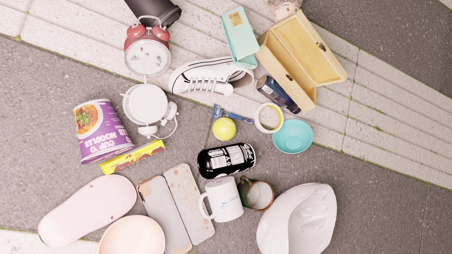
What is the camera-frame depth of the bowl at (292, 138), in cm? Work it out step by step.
Opposite edges: (272, 136), (313, 136)
Actual span across the line of sight: about 12.7 cm
Apparent span = 313 - 272 = 41 px
Focal length: about 320 px
Distance = focal length * actual span / apparent span = 320 * 12.7 / 41 = 99.1 cm
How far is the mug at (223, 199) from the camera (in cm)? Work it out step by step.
Opposite edges: (221, 177), (221, 222)
Actual span across the line of sight: about 12.2 cm
Apparent span = 222 - 177 = 45 px
Distance = focal length * actual span / apparent span = 320 * 12.2 / 45 = 86.8 cm
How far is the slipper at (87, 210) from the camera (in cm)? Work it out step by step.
Opposite edges: (40, 238), (133, 185)
Actual span across the line of sight: about 24.5 cm
Apparent span = sqrt((133 - 40)^2 + (238 - 185)^2) = 107 px
Distance = focal length * actual span / apparent span = 320 * 24.5 / 107 = 73.3 cm
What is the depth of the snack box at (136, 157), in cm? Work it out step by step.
Opposite edges: (101, 170), (163, 142)
Actual span across the line of sight: about 16.3 cm
Apparent span = sqrt((163 - 101)^2 + (170 - 142)^2) = 68 px
Distance = focal length * actual span / apparent span = 320 * 16.3 / 68 = 76.7 cm
